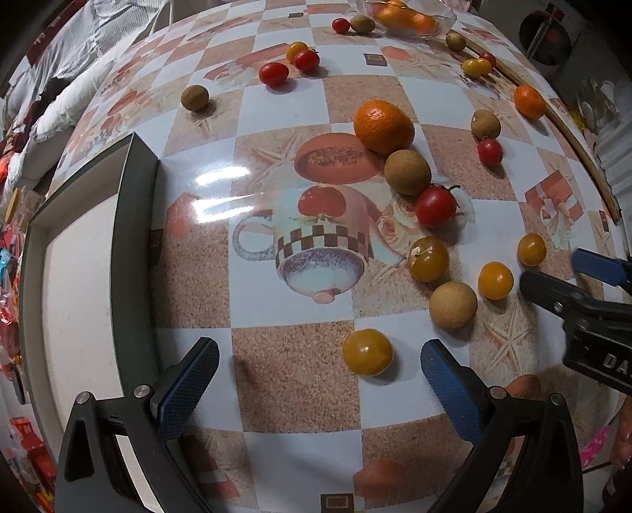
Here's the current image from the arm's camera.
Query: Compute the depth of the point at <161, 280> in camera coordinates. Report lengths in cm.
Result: The depth of the point at <161, 280> is 13.0 centimeters.
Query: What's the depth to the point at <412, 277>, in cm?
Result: From the viewpoint of this photo, the point at <412, 277> is 12.3 centimeters away.
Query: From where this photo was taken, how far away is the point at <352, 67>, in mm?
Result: Along the camera's viewing axis, the point at <352, 67> is 157 millimeters out.
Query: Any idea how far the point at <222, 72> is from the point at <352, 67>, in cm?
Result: Measured point to point, the point at <222, 72> and the point at <352, 67> are 12.5 centimeters apart.
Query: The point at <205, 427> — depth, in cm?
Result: The point at <205, 427> has a depth from the camera of 11.2 centimeters.
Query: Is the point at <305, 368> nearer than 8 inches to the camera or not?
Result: yes
